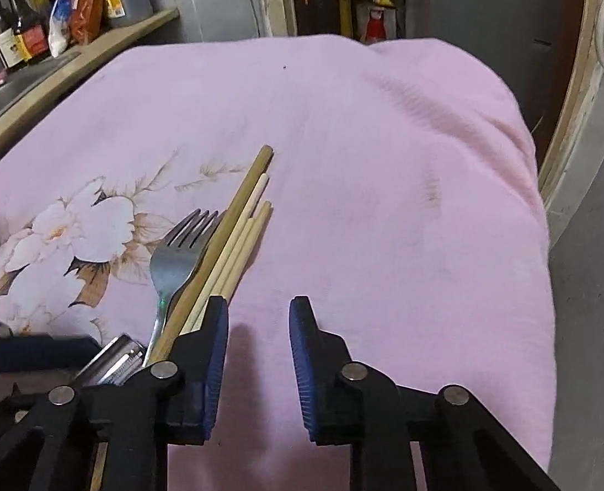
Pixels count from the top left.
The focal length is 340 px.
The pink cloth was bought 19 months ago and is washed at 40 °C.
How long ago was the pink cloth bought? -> 19 months ago
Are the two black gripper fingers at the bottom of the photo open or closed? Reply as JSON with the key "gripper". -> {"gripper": "open"}
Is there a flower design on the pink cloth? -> Yes, the pink cloth has a flower design on it.
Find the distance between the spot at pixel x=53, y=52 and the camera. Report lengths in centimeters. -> 50.5 centimeters
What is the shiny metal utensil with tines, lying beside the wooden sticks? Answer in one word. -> Fork
